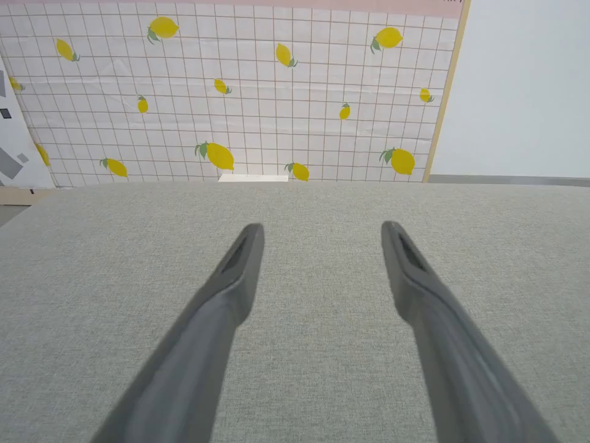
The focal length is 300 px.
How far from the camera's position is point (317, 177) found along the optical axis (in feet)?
3.27

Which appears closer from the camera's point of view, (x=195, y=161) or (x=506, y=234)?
(x=506, y=234)

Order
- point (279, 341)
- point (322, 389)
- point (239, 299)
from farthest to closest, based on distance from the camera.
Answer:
point (279, 341)
point (322, 389)
point (239, 299)

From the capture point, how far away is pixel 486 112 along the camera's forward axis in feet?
3.36

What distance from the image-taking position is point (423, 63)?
0.79 m

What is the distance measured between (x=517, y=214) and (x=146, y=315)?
44.9cm

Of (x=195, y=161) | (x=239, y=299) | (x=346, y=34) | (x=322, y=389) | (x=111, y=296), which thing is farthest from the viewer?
(x=195, y=161)

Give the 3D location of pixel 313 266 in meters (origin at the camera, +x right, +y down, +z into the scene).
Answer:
(0.018, 0.043, 0.294)

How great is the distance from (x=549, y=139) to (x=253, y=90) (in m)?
1.14

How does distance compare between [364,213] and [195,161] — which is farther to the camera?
[195,161]

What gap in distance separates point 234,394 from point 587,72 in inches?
56.93

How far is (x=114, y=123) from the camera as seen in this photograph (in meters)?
0.91

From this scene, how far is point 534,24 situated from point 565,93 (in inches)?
11.36

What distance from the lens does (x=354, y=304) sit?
10.03 inches

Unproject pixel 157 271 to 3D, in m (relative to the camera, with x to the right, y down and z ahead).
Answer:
(-0.131, 0.047, 0.293)

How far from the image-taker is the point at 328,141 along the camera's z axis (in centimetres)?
92.6

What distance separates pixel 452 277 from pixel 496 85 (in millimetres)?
1033

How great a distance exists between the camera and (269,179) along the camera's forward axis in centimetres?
98.6

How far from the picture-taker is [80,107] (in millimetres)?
887

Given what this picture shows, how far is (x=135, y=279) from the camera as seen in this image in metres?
0.29

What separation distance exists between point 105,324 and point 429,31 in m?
0.93

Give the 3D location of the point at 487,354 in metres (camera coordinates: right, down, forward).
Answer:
(0.039, 0.027, 0.059)

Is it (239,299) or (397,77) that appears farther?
(397,77)
